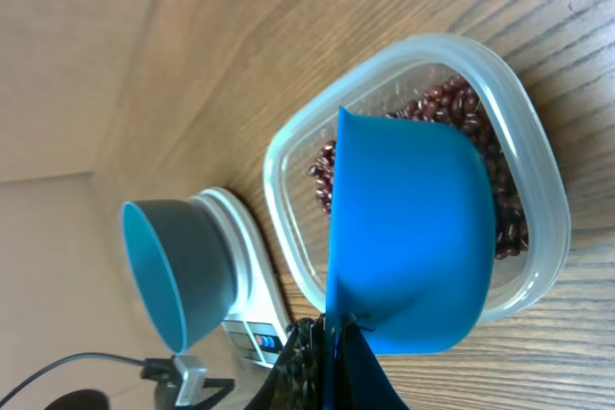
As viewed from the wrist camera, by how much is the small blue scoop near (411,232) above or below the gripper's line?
21mm up
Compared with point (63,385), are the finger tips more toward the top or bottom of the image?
Top
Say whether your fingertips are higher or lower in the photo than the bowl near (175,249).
Lower
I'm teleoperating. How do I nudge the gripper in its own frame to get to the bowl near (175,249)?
144mm left, 103mm down and 209mm forward
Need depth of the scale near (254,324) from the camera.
419mm
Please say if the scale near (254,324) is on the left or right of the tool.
Left
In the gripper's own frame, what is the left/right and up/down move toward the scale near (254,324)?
95mm left and 228mm down
